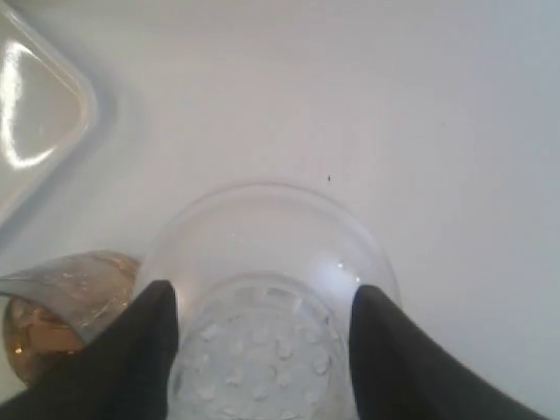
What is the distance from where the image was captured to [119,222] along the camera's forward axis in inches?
13.20

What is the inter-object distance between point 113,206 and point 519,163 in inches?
10.47

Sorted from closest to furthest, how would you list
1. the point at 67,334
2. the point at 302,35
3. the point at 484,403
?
1. the point at 484,403
2. the point at 67,334
3. the point at 302,35

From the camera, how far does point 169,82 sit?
13.02 inches

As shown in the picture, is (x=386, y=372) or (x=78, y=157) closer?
(x=386, y=372)

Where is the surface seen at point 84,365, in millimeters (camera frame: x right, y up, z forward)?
(-31, -25, 80)

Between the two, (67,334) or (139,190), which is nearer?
(67,334)

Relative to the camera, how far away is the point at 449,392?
7.7 centimetres

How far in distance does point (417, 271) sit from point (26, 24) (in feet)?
0.99

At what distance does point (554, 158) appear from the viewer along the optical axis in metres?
0.34

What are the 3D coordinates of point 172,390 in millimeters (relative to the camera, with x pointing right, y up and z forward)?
(-24, -41, 115)

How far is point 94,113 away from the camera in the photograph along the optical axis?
0.33 metres

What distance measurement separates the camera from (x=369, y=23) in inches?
13.07

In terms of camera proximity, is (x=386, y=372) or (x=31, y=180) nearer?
(x=386, y=372)

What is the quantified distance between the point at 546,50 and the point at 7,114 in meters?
0.35

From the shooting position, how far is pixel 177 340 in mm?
119

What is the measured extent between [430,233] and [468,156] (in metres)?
0.06

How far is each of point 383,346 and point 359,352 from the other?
0.057 ft

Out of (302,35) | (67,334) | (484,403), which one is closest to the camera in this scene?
(484,403)

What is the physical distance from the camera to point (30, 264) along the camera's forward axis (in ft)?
1.10

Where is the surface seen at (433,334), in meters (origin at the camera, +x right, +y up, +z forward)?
(0.100, -0.082, 0.342)

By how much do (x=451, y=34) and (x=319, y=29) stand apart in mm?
85

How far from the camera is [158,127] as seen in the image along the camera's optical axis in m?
0.33
